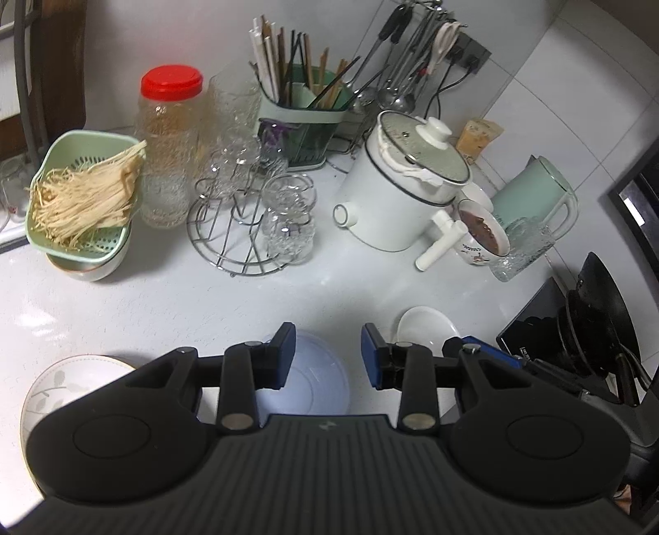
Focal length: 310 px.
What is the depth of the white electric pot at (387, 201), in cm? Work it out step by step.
Real size ≈ 14.5 cm
Opposite edges: (356, 161), (432, 216)
Size in pixels = √((432 − 356)² + (216 − 161)²) = 94 px
Depth = focal length × real size / size in pixels = 310 × 14.5 / 94 = 47.8 cm
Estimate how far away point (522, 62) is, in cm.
71.0
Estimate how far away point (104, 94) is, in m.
0.322
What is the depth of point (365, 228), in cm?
49.5
